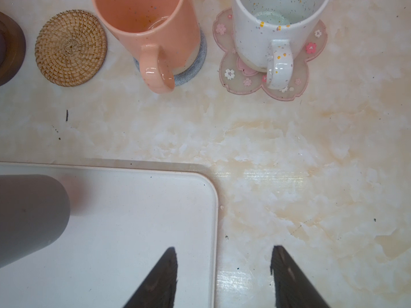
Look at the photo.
The dark grey mug at (5, 221) closer than 3 inches to the fingertips?
A: Yes
B: No
B
